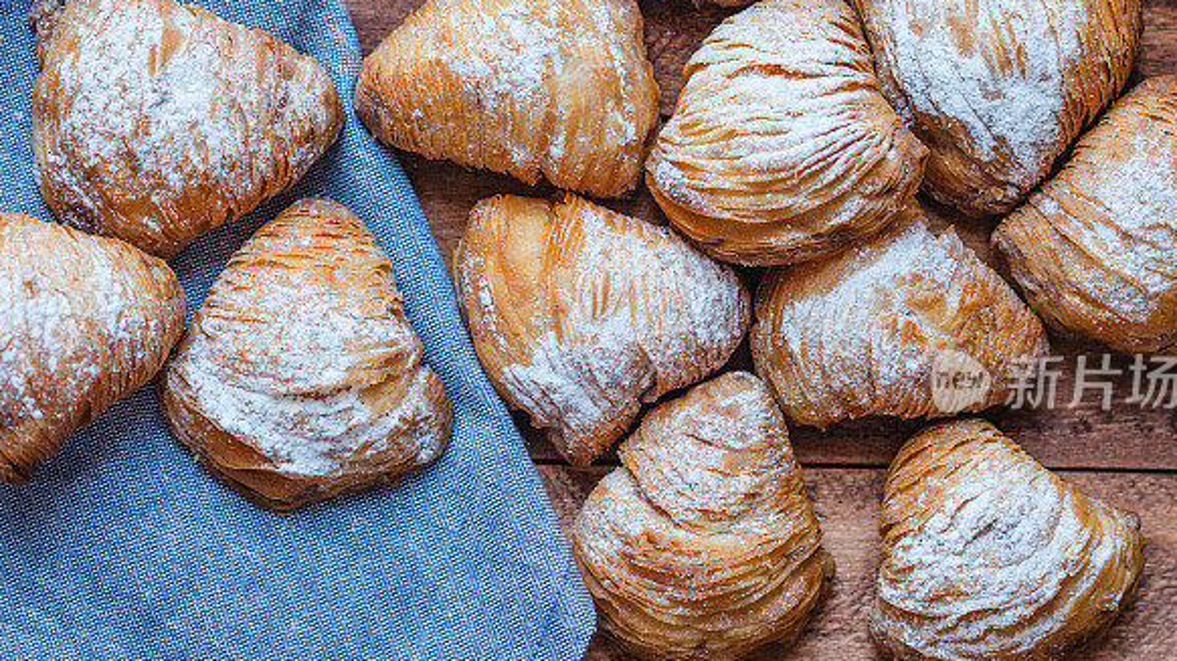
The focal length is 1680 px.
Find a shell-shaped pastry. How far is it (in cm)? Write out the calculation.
Location: (168, 116)
Opposite edges: (39, 83), (322, 152)
Size in the image = sqrt((322 - 39)^2 + (152 - 83)^2) = 291 px
True size: about 9.8 cm
Depth = focal length * true size / size in the image = 1680 * 9.8 / 291 = 56.6 cm
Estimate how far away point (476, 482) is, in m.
0.611
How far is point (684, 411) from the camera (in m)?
0.607
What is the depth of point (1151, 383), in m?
0.640
